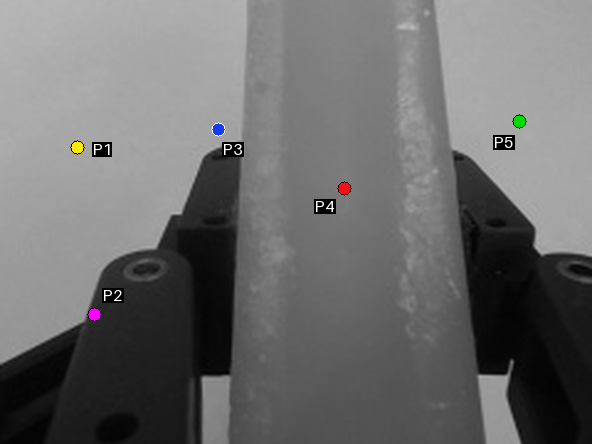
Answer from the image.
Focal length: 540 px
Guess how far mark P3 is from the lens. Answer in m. Approx. 0.231 metres.
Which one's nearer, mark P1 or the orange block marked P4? The orange block marked P4.
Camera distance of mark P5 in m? Approx. 0.250 metres.
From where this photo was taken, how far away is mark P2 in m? Approx. 0.068 metres.
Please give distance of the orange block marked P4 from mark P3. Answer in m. Approx. 0.161 metres.
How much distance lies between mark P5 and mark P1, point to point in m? Approx. 0.199 metres.
